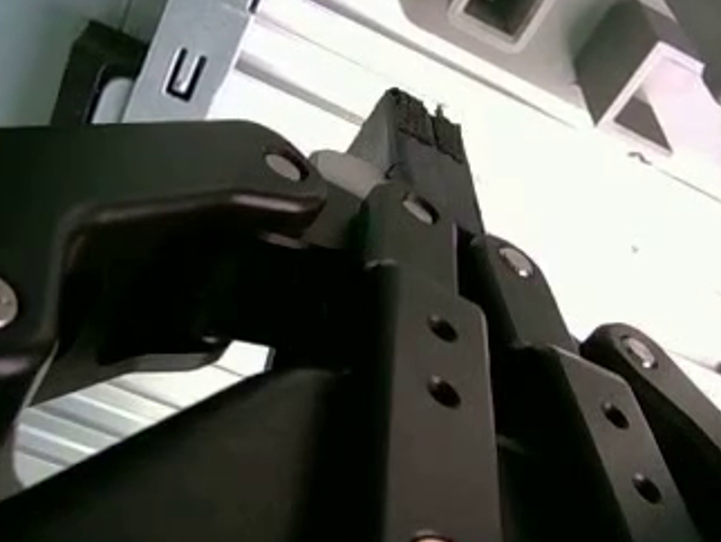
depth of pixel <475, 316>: 10.9 centimetres
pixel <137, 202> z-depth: 9.9 centimetres
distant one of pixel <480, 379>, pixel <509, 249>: Pixel <509, 249>
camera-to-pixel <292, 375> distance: 9.3 centimetres
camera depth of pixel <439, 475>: 7.9 centimetres
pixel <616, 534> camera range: 8.5 centimetres
